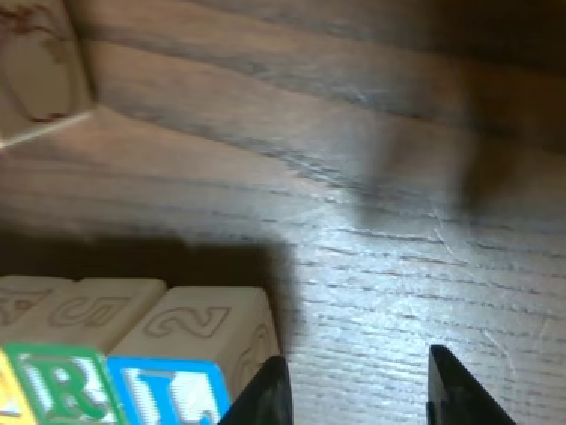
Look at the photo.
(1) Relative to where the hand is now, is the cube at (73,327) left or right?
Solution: Left.
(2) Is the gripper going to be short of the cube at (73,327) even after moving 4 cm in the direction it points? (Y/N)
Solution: N.
